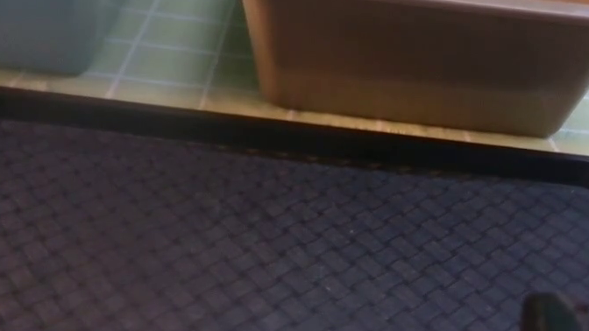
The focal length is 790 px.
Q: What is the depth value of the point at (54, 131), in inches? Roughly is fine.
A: 16 in
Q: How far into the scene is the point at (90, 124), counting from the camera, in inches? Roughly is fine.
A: 16 in
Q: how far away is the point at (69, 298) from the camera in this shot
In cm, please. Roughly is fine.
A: 32 cm
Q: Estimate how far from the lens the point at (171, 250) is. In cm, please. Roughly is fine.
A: 35 cm
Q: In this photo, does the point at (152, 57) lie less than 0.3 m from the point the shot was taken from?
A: No
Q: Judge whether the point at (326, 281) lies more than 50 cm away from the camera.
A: No
